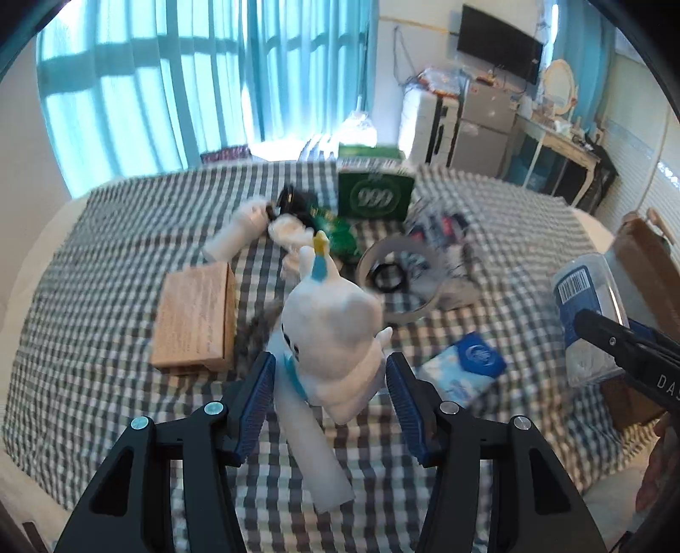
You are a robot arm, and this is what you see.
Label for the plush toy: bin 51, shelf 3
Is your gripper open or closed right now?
My gripper is open, with its two jaws spread apart.

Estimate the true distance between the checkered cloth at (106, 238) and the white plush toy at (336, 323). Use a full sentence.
A straight line from the checkered cloth at (106, 238) to the white plush toy at (336, 323) would be 0.427 meters long.

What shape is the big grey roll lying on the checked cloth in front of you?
It is ring-shaped, with a round hole in the middle.

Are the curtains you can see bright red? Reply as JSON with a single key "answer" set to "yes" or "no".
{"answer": "no"}

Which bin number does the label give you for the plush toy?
The label gives bin 51 for the plush toy.

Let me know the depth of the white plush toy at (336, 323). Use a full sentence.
The white plush toy at (336, 323) is at a depth of 0.101 meters.

